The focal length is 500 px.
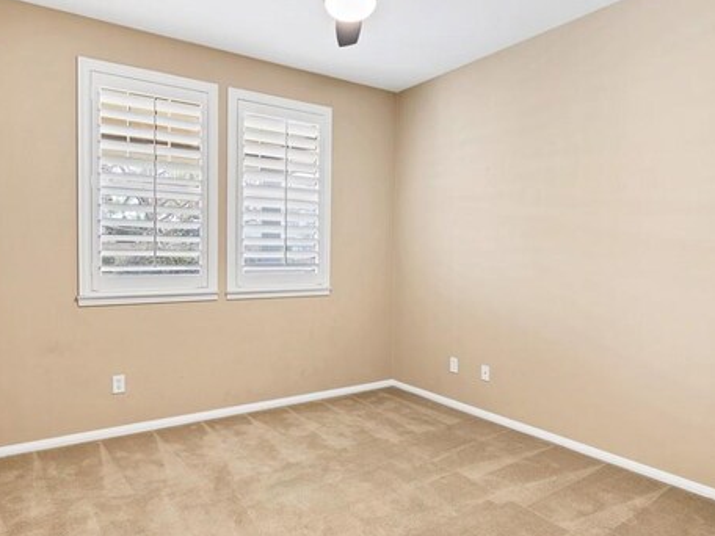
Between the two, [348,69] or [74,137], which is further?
[348,69]

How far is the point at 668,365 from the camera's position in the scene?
3047 millimetres

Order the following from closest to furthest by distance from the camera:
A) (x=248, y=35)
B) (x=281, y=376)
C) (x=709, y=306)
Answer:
1. (x=709, y=306)
2. (x=248, y=35)
3. (x=281, y=376)

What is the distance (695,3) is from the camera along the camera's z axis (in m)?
2.93

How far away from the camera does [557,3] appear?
127 inches

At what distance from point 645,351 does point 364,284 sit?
92.2 inches

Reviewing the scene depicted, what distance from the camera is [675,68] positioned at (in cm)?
301

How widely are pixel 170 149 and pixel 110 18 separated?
2.99 feet

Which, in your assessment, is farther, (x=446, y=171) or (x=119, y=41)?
(x=446, y=171)

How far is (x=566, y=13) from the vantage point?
337 cm

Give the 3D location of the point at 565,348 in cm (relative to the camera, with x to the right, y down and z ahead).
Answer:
(140, 55, 356)

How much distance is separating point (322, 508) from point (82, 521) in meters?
1.17

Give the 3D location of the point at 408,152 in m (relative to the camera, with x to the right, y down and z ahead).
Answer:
(0.46, -1.09, 4.80)

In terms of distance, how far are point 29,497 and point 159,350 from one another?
1254 millimetres

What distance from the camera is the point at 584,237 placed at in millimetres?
3456

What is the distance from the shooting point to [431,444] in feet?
11.4

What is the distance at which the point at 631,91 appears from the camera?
126 inches

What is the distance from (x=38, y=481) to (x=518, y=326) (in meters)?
3.30

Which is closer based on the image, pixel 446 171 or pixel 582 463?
pixel 582 463

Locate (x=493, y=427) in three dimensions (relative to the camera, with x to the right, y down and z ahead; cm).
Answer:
(100, 120, 388)

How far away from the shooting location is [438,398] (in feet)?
14.7

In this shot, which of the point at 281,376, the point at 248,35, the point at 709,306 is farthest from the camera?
the point at 281,376

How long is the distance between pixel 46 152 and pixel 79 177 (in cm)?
24
